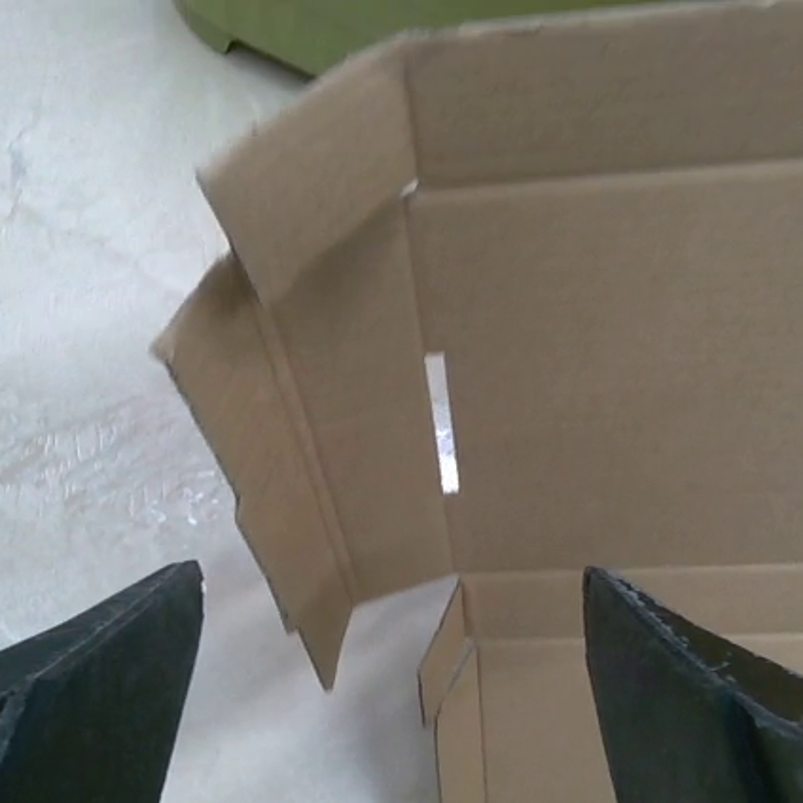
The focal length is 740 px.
### How far does the box seen at (697, 250) sit from the gripper fingertips, in cm? Roughly is fine. Write numbers in words.
nine centimetres

